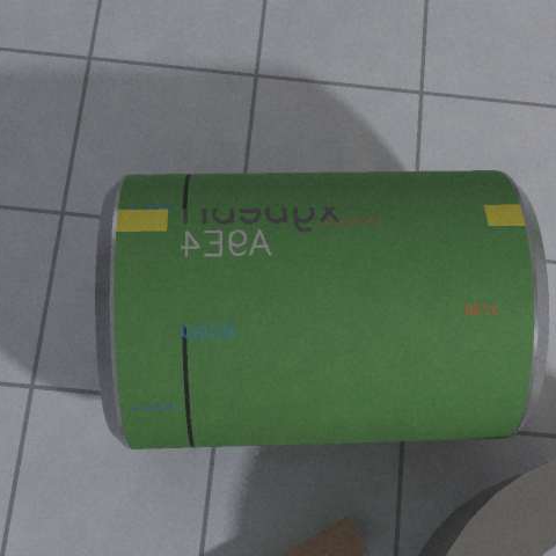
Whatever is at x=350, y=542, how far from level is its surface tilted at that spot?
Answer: 0°
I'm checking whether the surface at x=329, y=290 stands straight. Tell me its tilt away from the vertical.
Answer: 81°
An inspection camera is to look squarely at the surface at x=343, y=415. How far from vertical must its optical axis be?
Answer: 62°
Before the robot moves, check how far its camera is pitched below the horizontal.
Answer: 72°
